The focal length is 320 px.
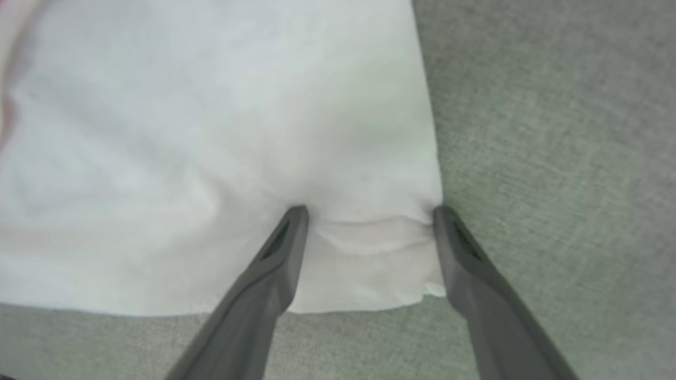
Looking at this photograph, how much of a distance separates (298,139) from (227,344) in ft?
0.208

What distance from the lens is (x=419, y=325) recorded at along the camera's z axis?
126mm

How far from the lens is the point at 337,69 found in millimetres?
96

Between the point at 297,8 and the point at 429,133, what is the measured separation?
0.052 metres

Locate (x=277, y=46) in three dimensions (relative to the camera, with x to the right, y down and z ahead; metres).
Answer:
(-0.018, -0.042, 0.096)

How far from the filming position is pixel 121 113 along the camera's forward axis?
0.369 feet

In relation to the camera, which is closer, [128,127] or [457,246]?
[457,246]

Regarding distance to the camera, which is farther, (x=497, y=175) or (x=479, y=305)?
(x=497, y=175)

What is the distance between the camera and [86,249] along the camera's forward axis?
0.445ft

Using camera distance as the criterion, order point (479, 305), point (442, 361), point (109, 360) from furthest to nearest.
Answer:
point (109, 360) → point (442, 361) → point (479, 305)

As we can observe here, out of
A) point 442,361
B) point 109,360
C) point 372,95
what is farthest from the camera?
point 109,360

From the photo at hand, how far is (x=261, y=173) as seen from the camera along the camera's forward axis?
0.374ft

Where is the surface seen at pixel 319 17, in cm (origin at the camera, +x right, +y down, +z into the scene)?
(-0.5, -4.8, 9.1)

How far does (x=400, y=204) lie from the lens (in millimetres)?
109

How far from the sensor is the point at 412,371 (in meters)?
0.134

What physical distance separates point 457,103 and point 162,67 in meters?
0.093

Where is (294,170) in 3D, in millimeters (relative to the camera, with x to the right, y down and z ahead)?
(-15, -7, 110)

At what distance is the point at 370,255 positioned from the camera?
0.119 metres

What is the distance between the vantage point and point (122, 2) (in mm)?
97

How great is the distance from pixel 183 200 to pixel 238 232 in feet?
0.074

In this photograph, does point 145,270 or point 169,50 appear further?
point 145,270

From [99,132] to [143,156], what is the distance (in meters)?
0.017

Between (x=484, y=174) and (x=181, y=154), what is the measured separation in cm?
10.2
